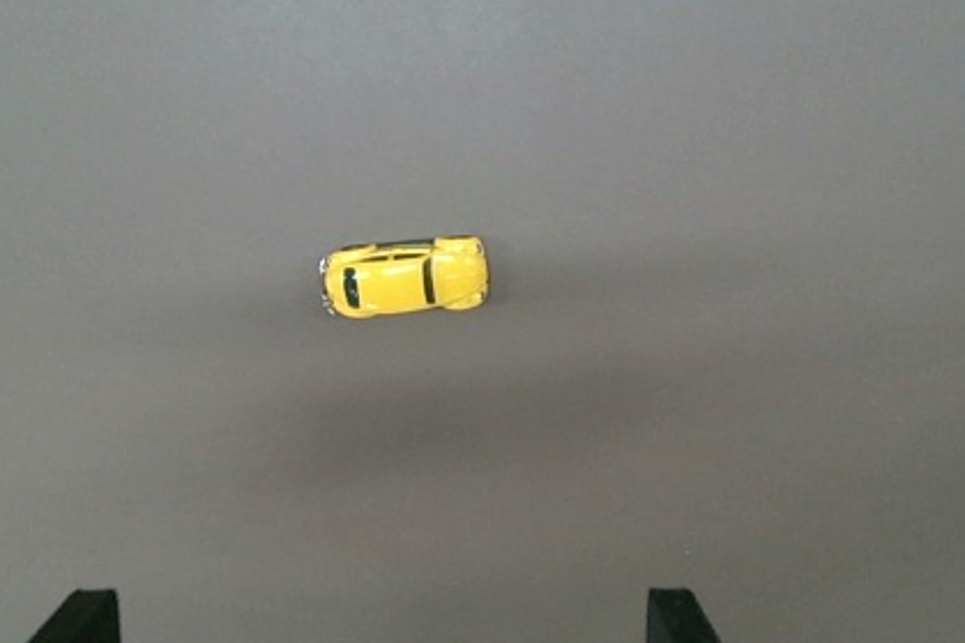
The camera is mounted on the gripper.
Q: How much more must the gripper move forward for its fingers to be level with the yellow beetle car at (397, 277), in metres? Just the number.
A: 0.407
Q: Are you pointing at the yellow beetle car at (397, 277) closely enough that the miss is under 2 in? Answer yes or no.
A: yes
